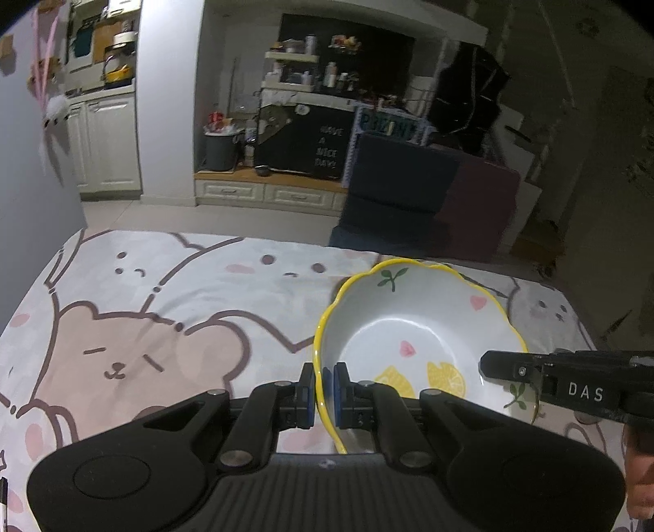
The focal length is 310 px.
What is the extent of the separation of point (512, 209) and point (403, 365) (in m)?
2.295

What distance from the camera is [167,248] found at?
495 mm

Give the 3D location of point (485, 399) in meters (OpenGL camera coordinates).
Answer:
(0.104, -0.066, -0.174)

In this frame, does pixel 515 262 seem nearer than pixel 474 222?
No

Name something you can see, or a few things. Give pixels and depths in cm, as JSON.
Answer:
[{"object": "yellow-edged bowl", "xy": [412, 328], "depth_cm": 20.3}, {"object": "grey bin", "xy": [221, 152], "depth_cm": 176.8}, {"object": "tabletop", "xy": [162, 294], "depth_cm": 41.9}]

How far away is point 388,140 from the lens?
0.952 m

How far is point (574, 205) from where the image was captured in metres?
2.124

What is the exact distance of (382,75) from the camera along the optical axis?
172.4cm

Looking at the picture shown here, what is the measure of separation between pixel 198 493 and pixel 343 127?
2.031 meters

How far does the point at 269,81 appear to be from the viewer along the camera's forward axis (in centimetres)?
151.7

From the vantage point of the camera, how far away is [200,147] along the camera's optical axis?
176.0 cm

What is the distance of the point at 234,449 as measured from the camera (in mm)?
62

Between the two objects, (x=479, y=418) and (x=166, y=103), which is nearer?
(x=479, y=418)

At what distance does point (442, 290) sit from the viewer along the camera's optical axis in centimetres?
19.7

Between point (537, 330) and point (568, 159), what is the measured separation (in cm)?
252.3

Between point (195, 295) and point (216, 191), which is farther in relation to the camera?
point (216, 191)

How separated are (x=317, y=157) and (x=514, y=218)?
1625 millimetres

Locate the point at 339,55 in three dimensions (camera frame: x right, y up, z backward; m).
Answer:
(0.081, 1.529, -1.465)
